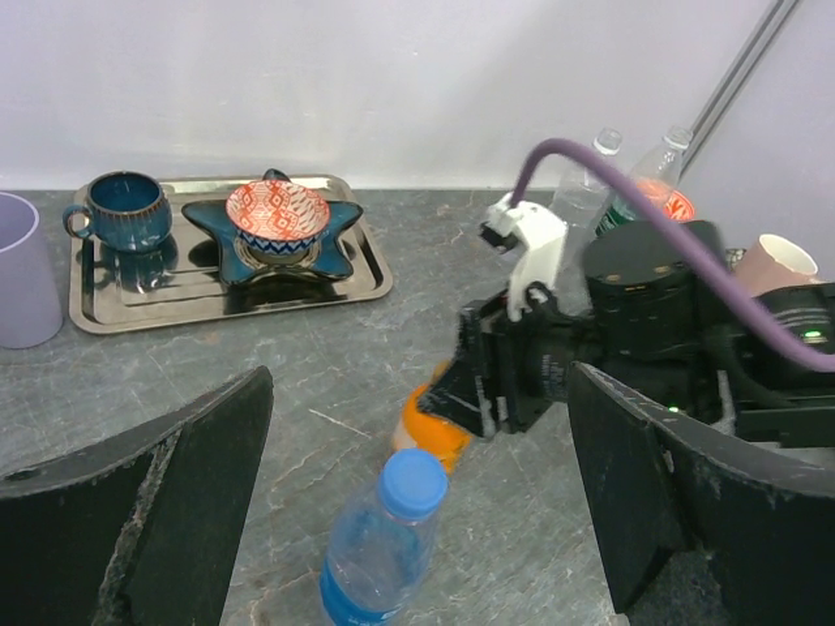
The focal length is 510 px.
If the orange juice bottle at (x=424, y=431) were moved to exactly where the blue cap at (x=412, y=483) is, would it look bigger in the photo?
yes
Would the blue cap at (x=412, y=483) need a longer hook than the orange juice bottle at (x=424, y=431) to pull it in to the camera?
no
